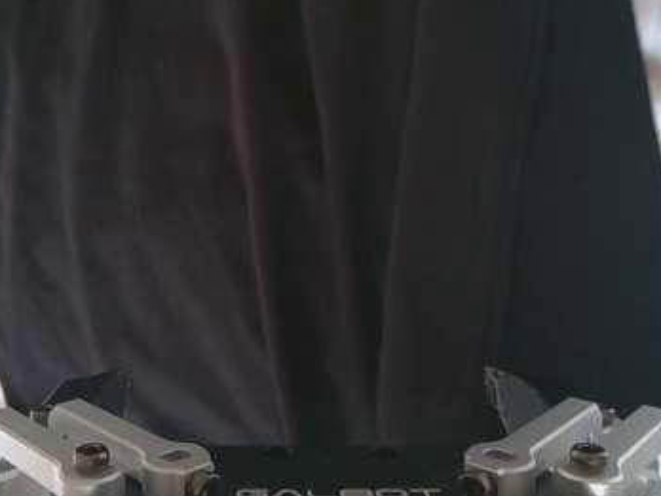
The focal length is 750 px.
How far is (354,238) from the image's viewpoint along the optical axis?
0.931 feet

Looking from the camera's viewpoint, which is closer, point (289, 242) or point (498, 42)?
point (498, 42)

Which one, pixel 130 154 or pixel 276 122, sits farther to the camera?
pixel 130 154

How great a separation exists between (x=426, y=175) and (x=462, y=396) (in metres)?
0.074

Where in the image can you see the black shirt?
(249,73)

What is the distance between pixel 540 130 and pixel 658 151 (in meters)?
0.036

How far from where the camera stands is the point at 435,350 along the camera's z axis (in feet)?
0.834

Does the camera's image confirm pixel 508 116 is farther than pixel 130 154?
No

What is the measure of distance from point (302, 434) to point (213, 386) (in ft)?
0.163

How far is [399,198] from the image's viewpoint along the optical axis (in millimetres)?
261

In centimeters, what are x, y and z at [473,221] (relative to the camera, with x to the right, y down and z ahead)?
(4.7, -0.9, 25.0)

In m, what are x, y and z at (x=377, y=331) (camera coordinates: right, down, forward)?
(0.017, 0.032, 0.288)

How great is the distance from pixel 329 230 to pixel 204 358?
8.6 centimetres

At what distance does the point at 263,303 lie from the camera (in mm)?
303

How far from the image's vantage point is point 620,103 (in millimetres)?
239

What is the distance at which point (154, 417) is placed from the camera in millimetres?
346

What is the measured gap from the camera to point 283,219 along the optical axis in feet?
0.986

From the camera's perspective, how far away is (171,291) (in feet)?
1.091
